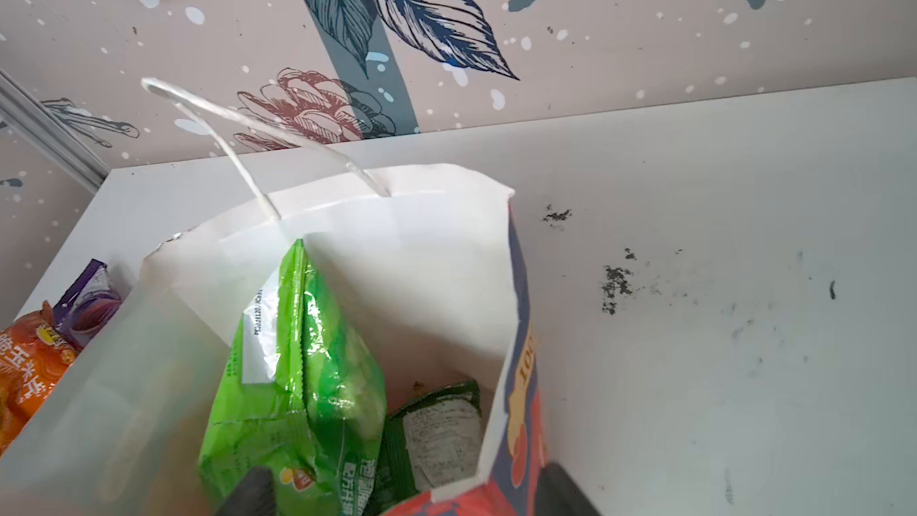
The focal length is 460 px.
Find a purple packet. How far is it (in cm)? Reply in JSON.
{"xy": [85, 309], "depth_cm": 55.9}
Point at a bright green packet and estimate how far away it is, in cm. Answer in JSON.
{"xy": [296, 416], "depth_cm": 22.9}
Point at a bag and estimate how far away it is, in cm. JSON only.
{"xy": [94, 504], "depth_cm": 21.1}
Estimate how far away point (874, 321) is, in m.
0.342
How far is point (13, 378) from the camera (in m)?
0.434
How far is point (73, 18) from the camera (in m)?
0.607
